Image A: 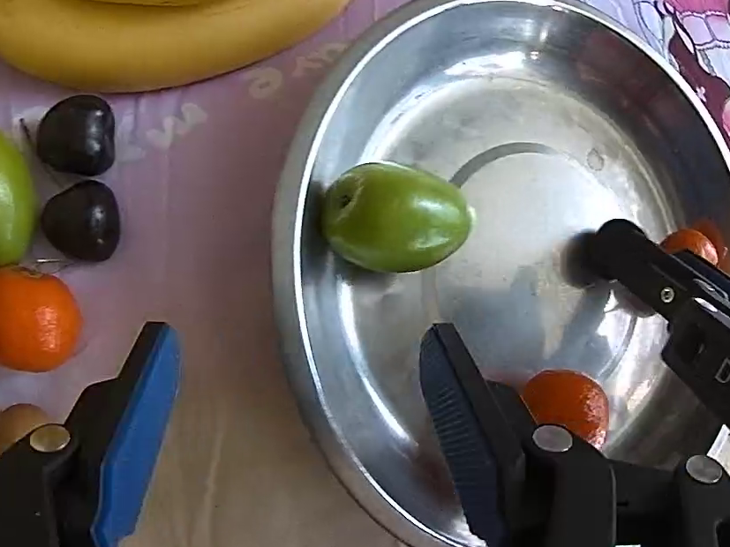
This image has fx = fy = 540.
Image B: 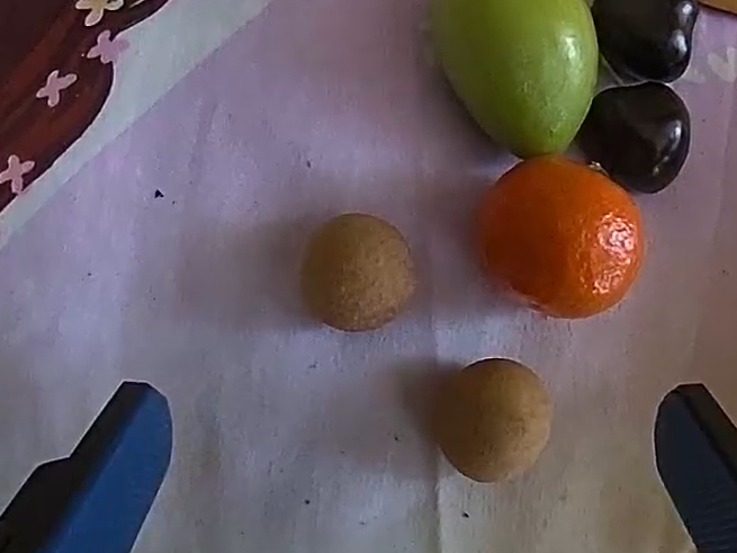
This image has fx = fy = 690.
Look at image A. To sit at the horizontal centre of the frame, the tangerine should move right.
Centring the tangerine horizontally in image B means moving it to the left.
